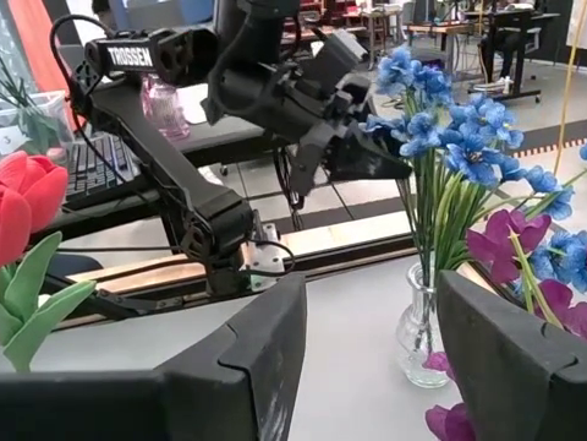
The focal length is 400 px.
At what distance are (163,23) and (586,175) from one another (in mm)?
3210

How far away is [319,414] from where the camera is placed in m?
0.410

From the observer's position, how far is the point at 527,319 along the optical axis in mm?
71

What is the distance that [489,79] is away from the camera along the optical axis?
4335 millimetres

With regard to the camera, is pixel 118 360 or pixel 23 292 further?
pixel 118 360

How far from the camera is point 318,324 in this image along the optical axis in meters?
0.525

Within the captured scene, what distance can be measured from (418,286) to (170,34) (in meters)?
0.350

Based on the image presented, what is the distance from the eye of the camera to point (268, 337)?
0.068 meters

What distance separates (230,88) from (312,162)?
0.351 ft

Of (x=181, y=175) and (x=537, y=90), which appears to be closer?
(x=181, y=175)

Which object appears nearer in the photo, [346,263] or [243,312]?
[243,312]

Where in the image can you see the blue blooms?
(427, 116)

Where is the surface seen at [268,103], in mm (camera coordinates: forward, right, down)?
(364, -22, -106)

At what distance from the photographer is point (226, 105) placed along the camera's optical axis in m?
0.382

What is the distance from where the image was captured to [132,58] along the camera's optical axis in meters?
0.484

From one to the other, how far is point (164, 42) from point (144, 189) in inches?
18.63

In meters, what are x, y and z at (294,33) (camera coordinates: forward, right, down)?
(0.367, 0.001, -0.172)

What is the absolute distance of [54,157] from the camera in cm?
106.5
